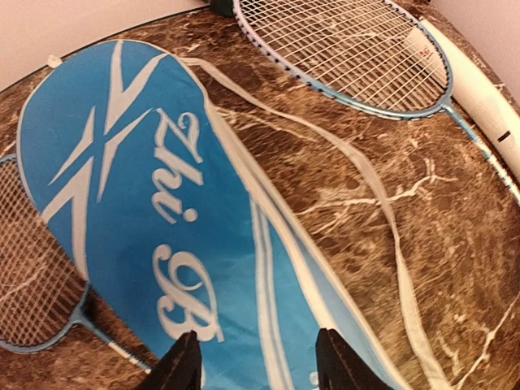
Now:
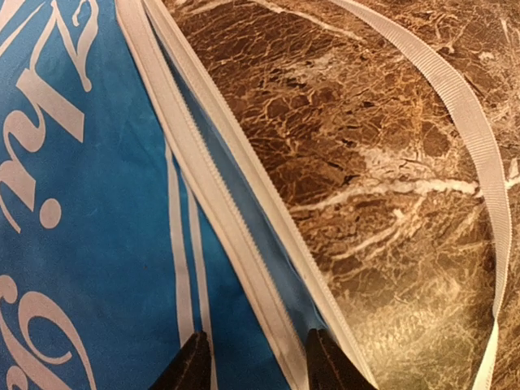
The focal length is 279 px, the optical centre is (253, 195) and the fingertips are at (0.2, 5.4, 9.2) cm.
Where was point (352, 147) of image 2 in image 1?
[314, 189]
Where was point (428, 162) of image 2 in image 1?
[349, 192]
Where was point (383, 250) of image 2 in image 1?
[332, 229]
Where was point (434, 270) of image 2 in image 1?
[358, 237]
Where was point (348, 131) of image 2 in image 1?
[312, 182]
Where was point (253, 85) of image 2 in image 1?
[271, 166]
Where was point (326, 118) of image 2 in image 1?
[303, 178]
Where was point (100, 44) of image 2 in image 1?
[202, 140]
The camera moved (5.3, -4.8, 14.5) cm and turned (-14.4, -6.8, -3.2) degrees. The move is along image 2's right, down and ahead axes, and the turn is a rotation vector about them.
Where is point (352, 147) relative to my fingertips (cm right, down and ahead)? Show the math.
In image 1: (314, 189)
Lens distortion: too large to triangulate
Depth by eye ~ 10.6 cm
Right of the camera ~ 4.0 cm
Down from the camera ~ -1.9 cm
Offset = (right, down, depth) - fingertips = (4.0, -1.9, 10.6) - (0.2, 5.4, 9.2) = (3.8, -7.3, 1.4) cm
Between the fingers? no
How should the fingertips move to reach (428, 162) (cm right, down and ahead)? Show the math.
In image 1: (349, 192)
Lens distortion: too large to triangulate
Depth by eye ~ 10.5 cm
Right of the camera ~ 7.7 cm
Down from the camera ~ -1.5 cm
Offset = (right, down, depth) - fingertips = (7.7, -1.5, 10.5) - (0.2, 5.4, 9.2) = (7.5, -6.9, 1.3) cm
Between the fingers? no
